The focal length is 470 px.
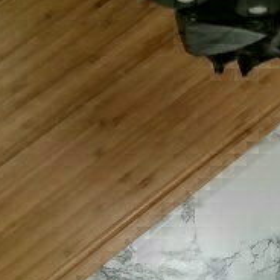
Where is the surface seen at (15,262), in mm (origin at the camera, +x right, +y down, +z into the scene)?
(-118, 116, 448)

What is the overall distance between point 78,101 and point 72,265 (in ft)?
0.524

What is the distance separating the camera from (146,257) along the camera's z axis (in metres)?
0.456

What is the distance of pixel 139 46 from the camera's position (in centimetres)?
47.9

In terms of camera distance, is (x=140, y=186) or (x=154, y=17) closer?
(x=140, y=186)

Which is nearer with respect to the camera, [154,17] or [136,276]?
[136,276]

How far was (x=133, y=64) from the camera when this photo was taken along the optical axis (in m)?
0.475

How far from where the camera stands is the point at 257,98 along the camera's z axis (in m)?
0.466

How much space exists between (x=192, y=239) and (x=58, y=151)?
15.7 cm

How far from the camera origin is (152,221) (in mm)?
454

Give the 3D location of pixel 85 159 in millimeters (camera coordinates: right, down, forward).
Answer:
(-53, 19, 459)

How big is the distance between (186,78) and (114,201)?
0.142 meters

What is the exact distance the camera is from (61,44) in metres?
0.481

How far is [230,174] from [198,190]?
36 millimetres

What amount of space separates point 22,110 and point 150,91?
128 millimetres

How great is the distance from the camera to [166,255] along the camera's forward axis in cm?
45.7

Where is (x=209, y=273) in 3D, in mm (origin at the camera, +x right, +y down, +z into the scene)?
(67, 129, 453)

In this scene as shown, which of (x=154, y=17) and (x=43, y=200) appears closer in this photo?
(x=43, y=200)

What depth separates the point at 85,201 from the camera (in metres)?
0.453

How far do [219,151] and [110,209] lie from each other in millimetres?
121

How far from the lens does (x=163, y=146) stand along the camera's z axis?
45.9 centimetres
